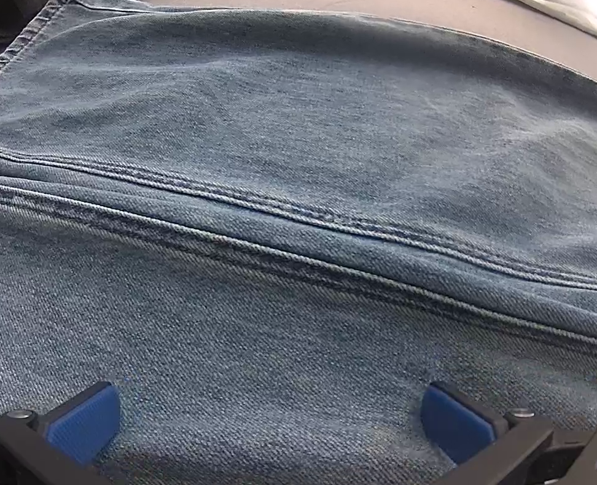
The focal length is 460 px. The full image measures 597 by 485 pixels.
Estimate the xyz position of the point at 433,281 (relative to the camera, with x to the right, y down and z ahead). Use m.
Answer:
(0.050, 0.014, 0.166)

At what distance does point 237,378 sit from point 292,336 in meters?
0.03

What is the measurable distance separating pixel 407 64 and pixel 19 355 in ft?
0.92

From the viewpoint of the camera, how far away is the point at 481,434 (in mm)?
98

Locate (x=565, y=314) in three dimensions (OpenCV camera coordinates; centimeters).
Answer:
(10.3, 2.5, 15.3)

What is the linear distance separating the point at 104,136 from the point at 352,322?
0.17 m

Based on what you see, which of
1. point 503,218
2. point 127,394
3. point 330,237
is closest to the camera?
point 127,394

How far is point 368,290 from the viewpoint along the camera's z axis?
170 mm

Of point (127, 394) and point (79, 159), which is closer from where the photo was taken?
point (127, 394)

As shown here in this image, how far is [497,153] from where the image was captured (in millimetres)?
244

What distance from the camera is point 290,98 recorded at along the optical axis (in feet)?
0.87

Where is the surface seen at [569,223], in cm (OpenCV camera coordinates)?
(14.5, -1.3, 21.5)

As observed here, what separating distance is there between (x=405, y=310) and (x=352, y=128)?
0.394 feet

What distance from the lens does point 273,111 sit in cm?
25.6

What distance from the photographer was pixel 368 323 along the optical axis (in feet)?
0.55

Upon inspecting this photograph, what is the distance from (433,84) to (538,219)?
12.3 cm

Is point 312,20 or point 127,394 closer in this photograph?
point 127,394

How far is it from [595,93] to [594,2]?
0.839 ft

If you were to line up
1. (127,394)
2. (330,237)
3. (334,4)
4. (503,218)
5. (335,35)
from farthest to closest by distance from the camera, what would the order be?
(334,4) > (335,35) > (503,218) > (330,237) > (127,394)

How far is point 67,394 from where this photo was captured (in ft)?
0.47

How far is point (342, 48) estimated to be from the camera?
28.4cm

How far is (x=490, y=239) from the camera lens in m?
0.20

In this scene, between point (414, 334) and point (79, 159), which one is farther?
point (79, 159)
